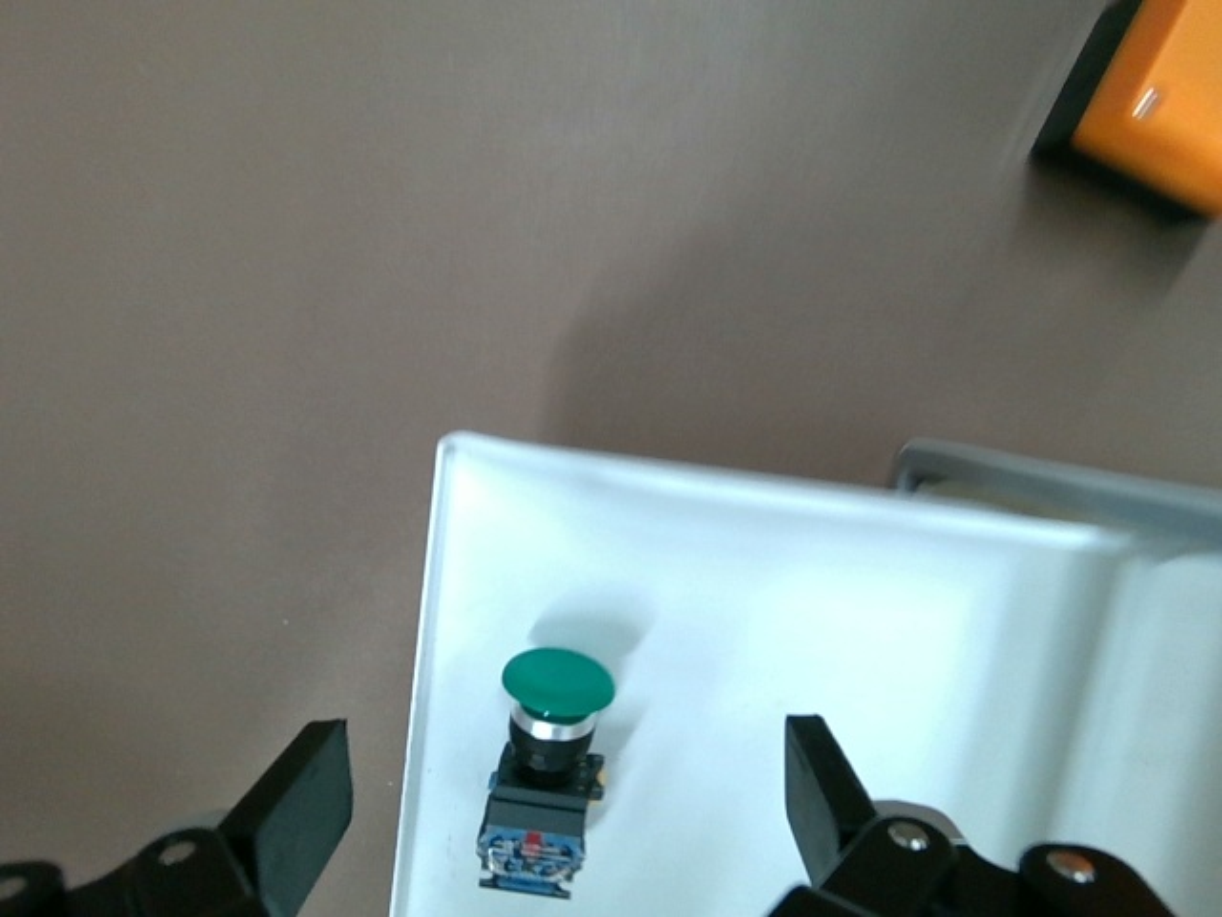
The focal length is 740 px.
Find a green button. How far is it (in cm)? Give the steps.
Location: (562, 686)
Opposite edges: (503, 685), (613, 685)
Span in pixels = 613 - 503 = 110 px
Actual span ≈ 3.7 cm
Depth = focal length × actual span / span in pixels = 740 × 3.7 / 110 = 24.9 cm
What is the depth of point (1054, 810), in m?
0.266
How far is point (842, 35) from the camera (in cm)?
31.7
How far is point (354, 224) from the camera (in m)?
0.322
